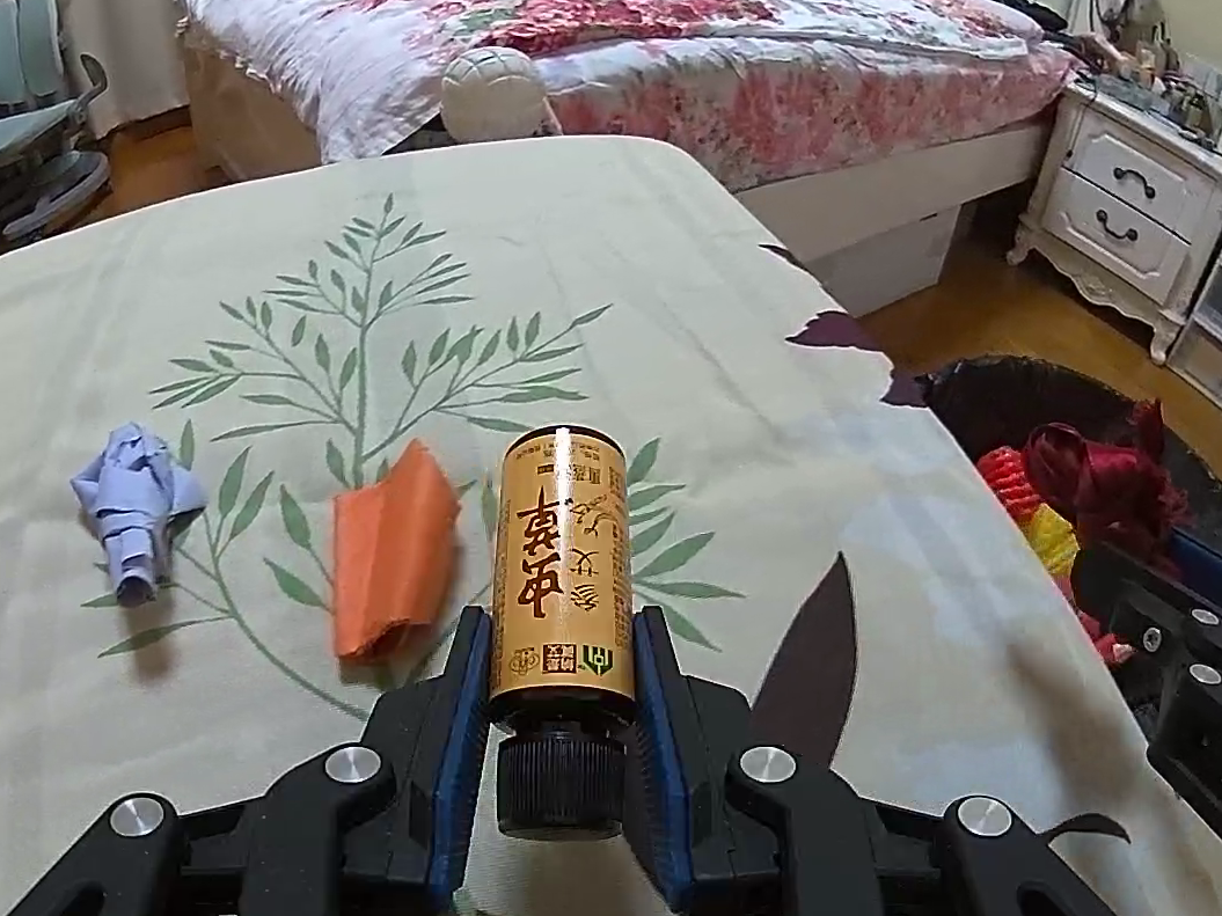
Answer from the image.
If the gripper is at the image centre, which way, left or right, must it move in the image to reach the orange paper at (397,546)?
left
For someone behind the camera facing the same way, is the leaf-print cloth at (835,566) on their left-hand side?
no
Of the two sideways gaps around the leaf-print cloth at (835,566), is the gap to the left border the smaller one?
no
